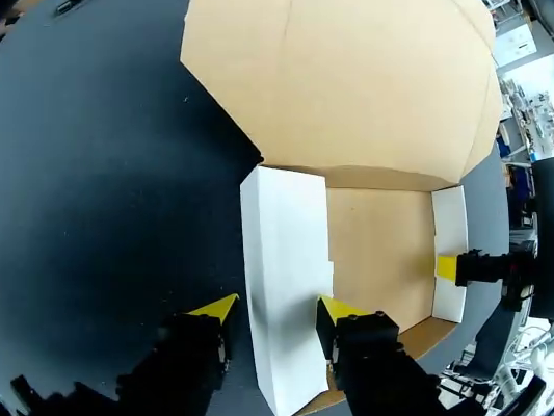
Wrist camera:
What's the distance from my viewpoint to the point at (138,306)?
(A) 10.0 centimetres
(B) 26.6 centimetres
(C) 6.2 centimetres
(D) 16.3 centimetres
-> A
From the camera's viewpoint, is the point at (217,218) closer in than the point at (354,236)?
(A) Yes
(B) No
-> A
Need the closer of the point at (132,328) and the point at (254,360) to the camera.
(A) the point at (254,360)
(B) the point at (132,328)
-> B
